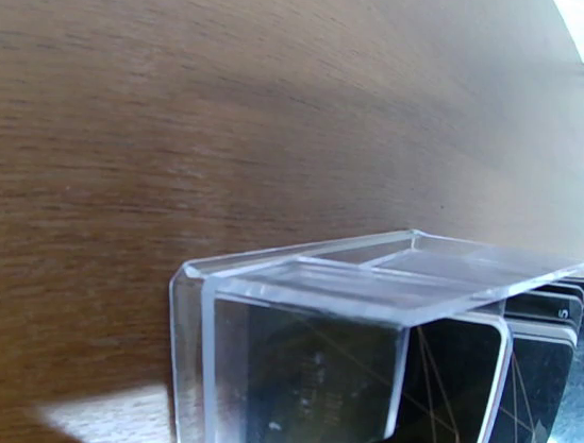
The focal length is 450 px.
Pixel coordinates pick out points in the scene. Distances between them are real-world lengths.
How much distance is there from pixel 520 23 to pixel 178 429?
0.959ft

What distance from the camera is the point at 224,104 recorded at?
3.75 inches

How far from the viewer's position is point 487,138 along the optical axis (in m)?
0.195

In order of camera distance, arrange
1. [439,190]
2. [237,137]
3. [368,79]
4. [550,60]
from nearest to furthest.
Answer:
1. [237,137]
2. [368,79]
3. [439,190]
4. [550,60]

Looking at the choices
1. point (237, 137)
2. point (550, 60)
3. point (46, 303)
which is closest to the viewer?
point (46, 303)

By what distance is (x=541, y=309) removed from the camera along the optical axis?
98mm

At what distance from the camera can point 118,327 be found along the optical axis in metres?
0.082

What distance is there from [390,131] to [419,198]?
2.8 centimetres

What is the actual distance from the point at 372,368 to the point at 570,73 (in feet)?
1.448

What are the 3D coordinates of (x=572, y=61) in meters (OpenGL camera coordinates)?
(0.309, 0.180, -0.380)

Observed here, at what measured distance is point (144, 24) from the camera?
0.263 ft

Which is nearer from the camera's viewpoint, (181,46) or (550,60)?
(181,46)

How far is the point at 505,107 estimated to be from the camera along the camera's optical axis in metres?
0.213

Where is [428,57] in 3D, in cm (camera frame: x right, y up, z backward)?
(5.1, 6.1, -15.1)

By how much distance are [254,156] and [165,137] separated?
2.3 centimetres

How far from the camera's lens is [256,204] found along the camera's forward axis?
0.104 m

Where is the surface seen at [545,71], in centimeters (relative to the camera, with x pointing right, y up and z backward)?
(19.6, 11.7, -28.1)

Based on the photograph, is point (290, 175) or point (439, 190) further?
point (439, 190)

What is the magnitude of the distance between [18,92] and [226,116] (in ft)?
0.147

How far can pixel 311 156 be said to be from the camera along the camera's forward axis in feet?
0.374

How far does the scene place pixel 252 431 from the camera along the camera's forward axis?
0.085 meters

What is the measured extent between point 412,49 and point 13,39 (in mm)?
125
